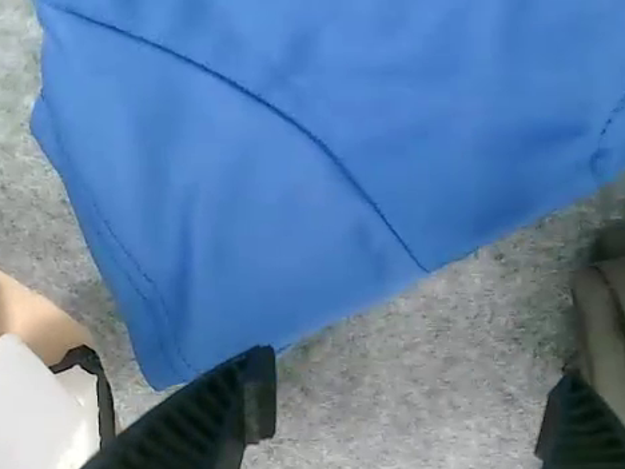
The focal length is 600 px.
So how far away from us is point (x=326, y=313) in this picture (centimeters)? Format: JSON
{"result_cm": 22.0}
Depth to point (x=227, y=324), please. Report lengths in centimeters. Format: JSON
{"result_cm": 22.5}
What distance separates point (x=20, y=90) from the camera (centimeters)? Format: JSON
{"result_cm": 19.5}
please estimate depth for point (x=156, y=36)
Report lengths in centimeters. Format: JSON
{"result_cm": 18.6}
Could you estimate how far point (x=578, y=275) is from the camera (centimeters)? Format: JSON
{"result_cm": 18.8}
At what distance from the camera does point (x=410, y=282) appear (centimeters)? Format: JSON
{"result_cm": 21.3}
